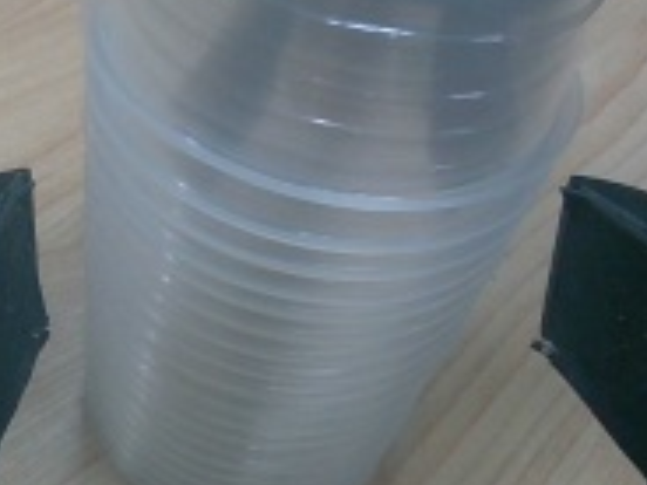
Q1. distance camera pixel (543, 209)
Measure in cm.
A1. about 25.0 cm

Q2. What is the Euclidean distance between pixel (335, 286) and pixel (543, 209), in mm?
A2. about 163 mm

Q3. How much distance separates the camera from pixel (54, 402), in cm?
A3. about 16.6 cm

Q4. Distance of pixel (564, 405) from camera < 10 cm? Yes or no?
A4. no

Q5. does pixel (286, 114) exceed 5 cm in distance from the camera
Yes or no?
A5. yes

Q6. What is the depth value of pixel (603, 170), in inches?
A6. about 10.6 in

